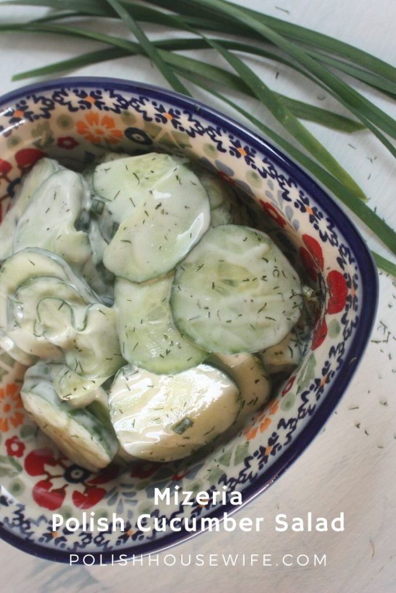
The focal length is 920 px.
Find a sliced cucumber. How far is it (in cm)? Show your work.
Location: (236, 292)
Opposite edges: (173, 289), (301, 296)
Size in pixels = sqrt((301 - 173)^2 + (296 - 289)^2) = 128 px
Actual size ≈ 4.3 cm
Distance = focal length * actual size / size in pixels = 920 * 4.3 / 128 = 30.9 cm
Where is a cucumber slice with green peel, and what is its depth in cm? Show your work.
Location: (171, 410)
Opposite edges: (111, 418), (240, 401)
Size in pixels = sqrt((240 - 111)^2 + (418 - 401)^2) = 130 px
Actual size ≈ 4.4 cm
Distance = focal length * actual size / size in pixels = 920 * 4.4 / 130 = 31.1 cm
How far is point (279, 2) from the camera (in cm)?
34.8
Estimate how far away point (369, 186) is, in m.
0.344
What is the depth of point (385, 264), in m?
0.328
